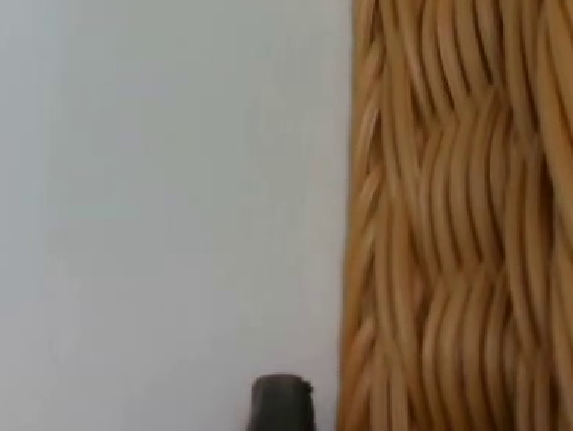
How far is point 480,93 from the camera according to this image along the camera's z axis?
12.9 centimetres

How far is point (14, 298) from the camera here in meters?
0.122

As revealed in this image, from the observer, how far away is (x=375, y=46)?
14.4 cm

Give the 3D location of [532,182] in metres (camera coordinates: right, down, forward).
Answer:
(0.030, -0.004, 0.115)

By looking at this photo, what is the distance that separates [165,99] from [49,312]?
1.45 inches

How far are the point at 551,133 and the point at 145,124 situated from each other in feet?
0.191

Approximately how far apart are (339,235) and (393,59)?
0.105 ft

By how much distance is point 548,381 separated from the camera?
0.110m

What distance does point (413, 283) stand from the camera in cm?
13.3

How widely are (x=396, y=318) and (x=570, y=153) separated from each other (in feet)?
0.116

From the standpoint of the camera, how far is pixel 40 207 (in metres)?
0.125

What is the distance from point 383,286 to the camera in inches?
5.29

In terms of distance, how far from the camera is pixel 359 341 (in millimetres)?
136

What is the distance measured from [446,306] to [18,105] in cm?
6.4

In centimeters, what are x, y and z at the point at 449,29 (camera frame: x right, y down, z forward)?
(2.3, -2.6, 13.3)

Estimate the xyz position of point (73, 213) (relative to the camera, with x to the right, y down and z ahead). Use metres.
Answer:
(-0.030, 0.000, 0.128)

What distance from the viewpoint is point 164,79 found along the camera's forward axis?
14.0 cm

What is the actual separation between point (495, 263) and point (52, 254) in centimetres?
5.9
